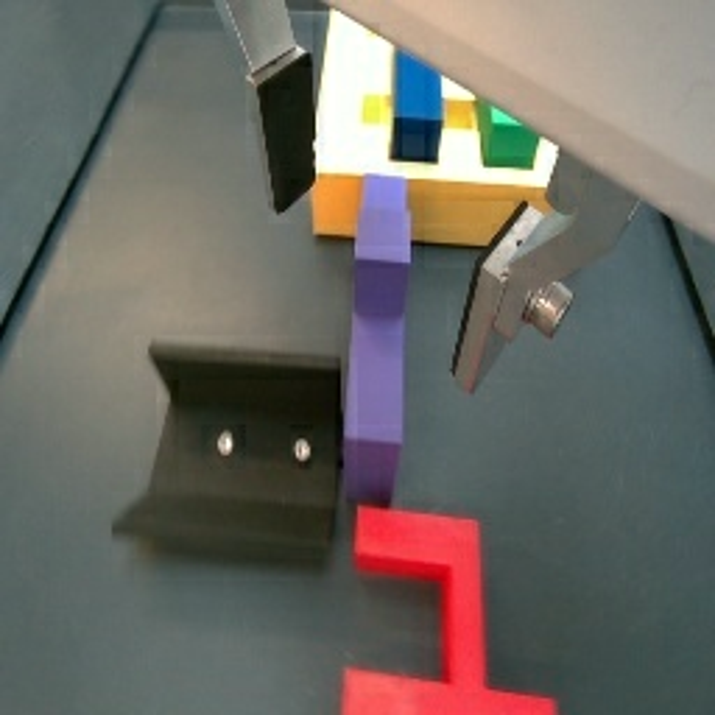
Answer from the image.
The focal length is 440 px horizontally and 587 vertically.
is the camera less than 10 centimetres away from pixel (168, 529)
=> no
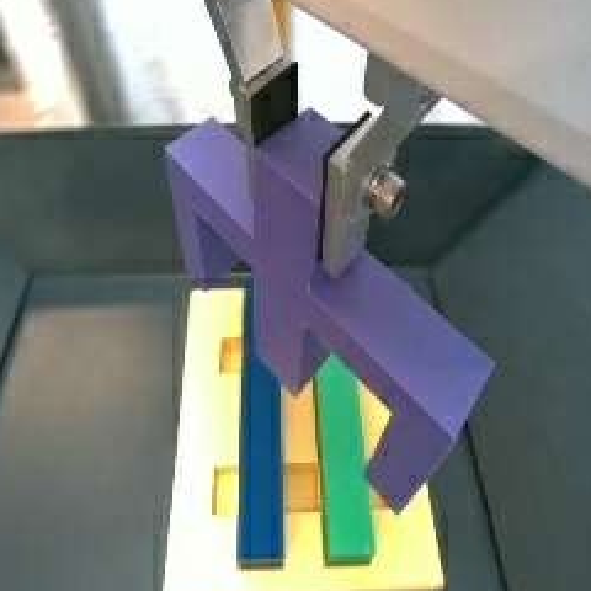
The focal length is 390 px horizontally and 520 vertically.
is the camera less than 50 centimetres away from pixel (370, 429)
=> yes
